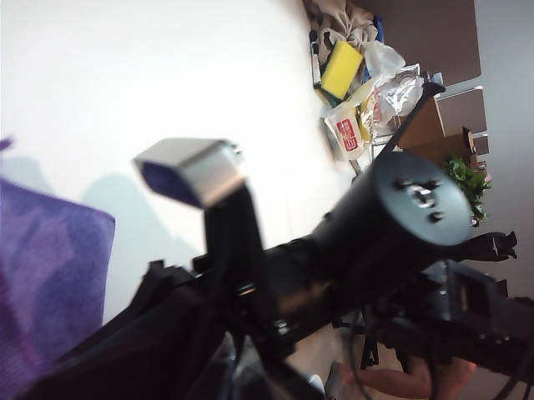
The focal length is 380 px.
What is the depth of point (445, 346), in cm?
23.2
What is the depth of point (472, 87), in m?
1.92
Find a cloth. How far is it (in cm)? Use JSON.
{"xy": [46, 283], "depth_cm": 25.2}
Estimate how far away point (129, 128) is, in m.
0.36
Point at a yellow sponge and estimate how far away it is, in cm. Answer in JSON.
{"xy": [342, 68], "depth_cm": 82.8}
